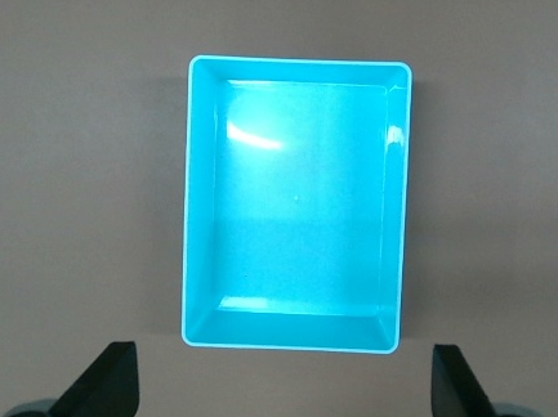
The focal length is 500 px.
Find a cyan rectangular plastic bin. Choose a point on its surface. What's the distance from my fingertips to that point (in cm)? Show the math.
Where the fingertips would meet: pixel (284, 373), depth ≈ 16.4 cm
Cyan rectangular plastic bin: pixel (299, 143), depth ≈ 64.3 cm
Ahead = object depth − fingertip depth = 64.3 − 16.4 = 47.9 cm
Right of the fingertips ≈ -1.1 cm
Down from the fingertips ≈ -11.5 cm
Total distance = √(ahead² + right² + down²) = √(47.9² + (-1.1)² + (-11.5)²) = 49.3 cm
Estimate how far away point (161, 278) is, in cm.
65.0
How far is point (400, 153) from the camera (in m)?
0.570
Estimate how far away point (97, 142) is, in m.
0.642
